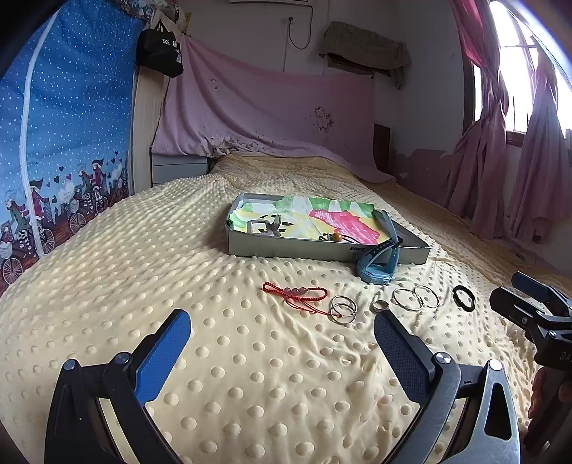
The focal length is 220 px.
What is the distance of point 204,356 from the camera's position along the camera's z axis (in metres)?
0.153

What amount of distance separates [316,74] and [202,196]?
1722 millimetres

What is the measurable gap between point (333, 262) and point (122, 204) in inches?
18.45

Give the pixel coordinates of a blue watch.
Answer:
[378, 262]

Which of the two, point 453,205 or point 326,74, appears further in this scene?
point 326,74

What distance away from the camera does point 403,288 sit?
269mm

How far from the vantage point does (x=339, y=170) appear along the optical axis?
1283mm

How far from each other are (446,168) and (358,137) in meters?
0.813

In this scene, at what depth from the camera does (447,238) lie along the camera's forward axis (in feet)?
2.244

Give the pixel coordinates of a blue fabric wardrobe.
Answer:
(61, 142)

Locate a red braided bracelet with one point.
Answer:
(295, 291)

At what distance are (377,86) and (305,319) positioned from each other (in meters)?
2.150

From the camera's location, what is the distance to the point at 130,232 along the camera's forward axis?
293 millimetres

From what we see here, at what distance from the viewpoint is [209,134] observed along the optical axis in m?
1.269

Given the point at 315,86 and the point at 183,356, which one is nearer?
the point at 183,356

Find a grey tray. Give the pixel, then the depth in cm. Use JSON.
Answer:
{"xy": [322, 250], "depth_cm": 30.2}

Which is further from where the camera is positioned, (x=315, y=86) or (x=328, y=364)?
(x=315, y=86)

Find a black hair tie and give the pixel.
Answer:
(464, 297)

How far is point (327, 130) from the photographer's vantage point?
5.206ft

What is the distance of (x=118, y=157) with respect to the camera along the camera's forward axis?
0.793m

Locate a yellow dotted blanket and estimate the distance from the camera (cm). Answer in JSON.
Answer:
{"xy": [232, 357], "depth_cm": 15.9}

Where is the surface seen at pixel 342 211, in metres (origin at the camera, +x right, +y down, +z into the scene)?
(0.150, -0.094, 0.531)

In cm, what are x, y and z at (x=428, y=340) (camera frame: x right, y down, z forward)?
(15.0, 9.5, 17.6)
